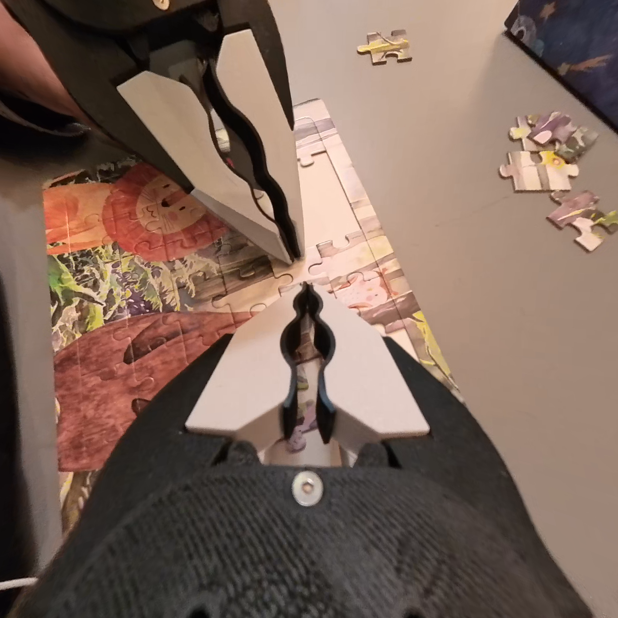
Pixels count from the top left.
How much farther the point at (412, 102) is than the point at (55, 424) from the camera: 4.9 centimetres.
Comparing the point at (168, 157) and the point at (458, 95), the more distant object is the point at (458, 95).
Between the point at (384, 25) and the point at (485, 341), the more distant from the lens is the point at (384, 25).
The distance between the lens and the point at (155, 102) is 10.4 centimetres.
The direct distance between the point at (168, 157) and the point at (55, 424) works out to 15.7 centimetres.
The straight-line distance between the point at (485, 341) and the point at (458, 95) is 18.5 centimetres.
